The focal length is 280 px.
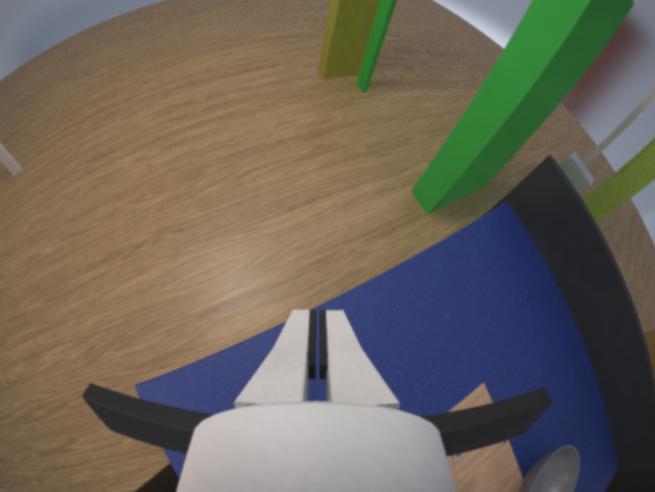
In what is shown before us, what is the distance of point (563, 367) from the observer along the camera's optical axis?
1.182 feet

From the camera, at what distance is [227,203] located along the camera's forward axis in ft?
3.83

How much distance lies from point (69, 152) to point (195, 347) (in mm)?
1422

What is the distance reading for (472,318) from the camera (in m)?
0.37

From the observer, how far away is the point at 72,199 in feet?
3.38

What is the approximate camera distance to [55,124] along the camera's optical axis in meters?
1.19

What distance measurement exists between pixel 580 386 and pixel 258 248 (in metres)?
1.12

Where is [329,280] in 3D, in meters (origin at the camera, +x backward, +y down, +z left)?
(-1.106, 0.136, -0.008)

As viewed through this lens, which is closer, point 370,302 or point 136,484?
point 370,302

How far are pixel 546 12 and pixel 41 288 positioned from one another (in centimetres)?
216.3

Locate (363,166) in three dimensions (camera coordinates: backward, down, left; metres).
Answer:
(-1.375, -0.398, -0.182)

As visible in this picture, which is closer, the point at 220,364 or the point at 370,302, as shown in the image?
the point at 220,364

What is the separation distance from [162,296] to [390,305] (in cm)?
94.6

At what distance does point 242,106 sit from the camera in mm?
1430

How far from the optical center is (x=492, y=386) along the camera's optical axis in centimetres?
33.3

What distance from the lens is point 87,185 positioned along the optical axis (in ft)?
3.53

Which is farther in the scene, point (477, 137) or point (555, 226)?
point (477, 137)

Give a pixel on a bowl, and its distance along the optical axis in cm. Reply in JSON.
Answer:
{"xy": [537, 468], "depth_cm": 24.4}
